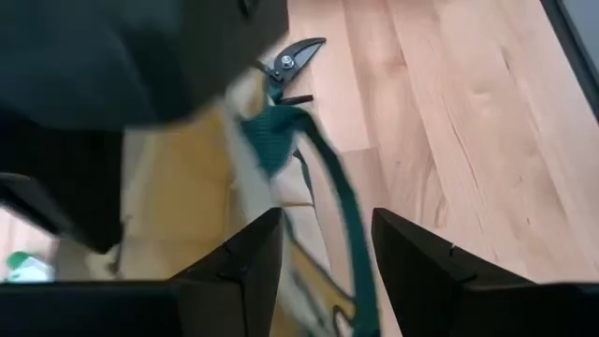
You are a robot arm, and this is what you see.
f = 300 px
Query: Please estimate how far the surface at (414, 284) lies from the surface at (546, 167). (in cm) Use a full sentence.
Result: The surface at (546, 167) lies at a distance from the surface at (414, 284) of about 26.8 cm.
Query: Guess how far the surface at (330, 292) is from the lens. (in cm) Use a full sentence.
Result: The surface at (330, 292) sits 24.2 cm from the camera.
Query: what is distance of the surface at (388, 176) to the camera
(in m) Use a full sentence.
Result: In this image, the depth of the surface at (388, 176) is roughly 0.269 m.
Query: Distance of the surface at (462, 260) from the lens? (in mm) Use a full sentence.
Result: The distance from the camera to the surface at (462, 260) is 66 mm.
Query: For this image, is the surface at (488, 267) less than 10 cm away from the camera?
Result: yes
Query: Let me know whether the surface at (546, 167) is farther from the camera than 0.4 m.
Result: no
